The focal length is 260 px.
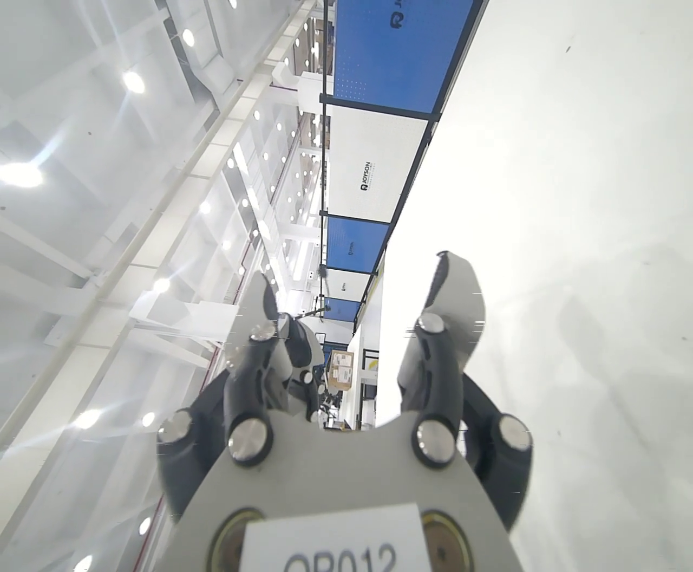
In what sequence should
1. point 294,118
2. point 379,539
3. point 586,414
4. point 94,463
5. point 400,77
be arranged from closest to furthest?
point 379,539 < point 586,414 < point 400,77 < point 94,463 < point 294,118

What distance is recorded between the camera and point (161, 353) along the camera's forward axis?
4840 mm

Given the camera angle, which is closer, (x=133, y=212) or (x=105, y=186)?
(x=105, y=186)

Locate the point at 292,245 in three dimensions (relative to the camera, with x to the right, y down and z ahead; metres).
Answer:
(-1.605, -0.835, 6.930)

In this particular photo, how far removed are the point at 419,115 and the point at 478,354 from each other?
7.898 feet

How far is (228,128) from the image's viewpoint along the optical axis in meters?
5.281

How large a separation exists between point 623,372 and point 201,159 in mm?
6284

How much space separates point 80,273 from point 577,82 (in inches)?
222.52

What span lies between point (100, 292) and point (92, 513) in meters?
3.478

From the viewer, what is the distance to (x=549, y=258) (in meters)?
0.156

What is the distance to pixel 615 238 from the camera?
12.0cm

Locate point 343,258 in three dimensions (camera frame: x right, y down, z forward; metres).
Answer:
(-0.084, -0.259, 3.860)

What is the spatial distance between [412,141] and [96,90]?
15.538 feet

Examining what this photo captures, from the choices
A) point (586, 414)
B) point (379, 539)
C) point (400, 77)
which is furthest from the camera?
point (400, 77)

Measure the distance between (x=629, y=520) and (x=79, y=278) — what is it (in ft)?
18.974

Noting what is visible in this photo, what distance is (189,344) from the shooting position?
5330 millimetres

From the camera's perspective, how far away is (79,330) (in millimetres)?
3846

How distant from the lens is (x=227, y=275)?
6144 millimetres

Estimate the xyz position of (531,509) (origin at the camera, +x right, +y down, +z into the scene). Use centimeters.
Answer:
(10.5, 13.6, 14.0)

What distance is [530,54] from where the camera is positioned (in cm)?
19.9

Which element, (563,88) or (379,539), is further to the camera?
(563,88)

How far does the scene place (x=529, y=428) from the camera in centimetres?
15.1
